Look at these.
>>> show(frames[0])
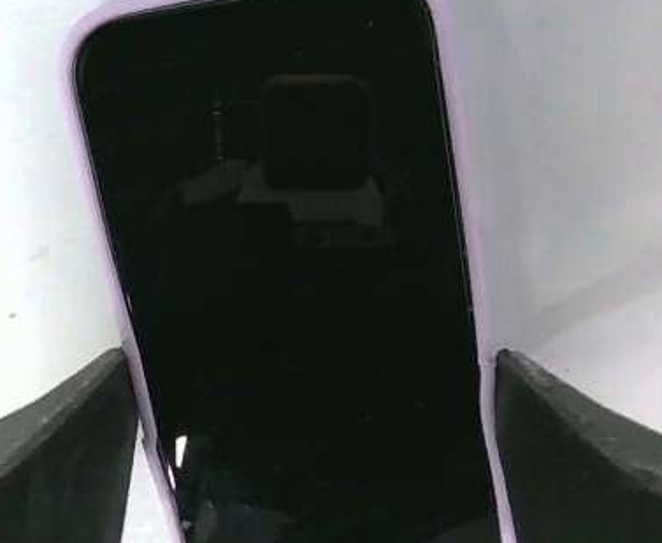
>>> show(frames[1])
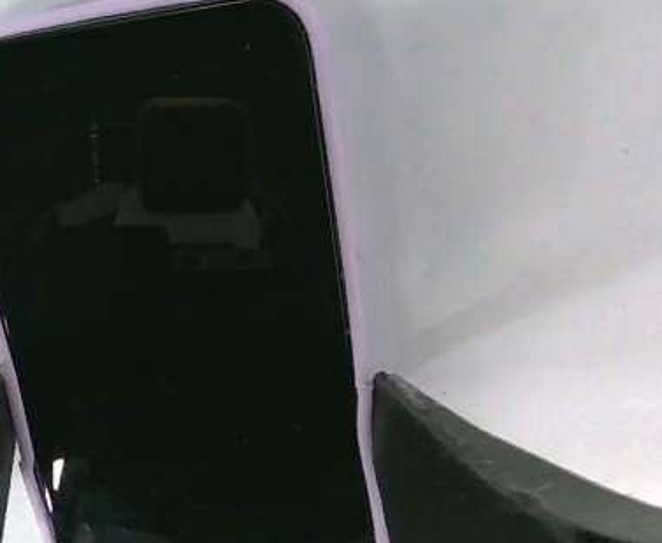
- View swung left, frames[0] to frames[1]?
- no
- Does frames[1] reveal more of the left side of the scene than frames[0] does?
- no
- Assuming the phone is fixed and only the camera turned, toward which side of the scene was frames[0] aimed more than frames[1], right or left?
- left
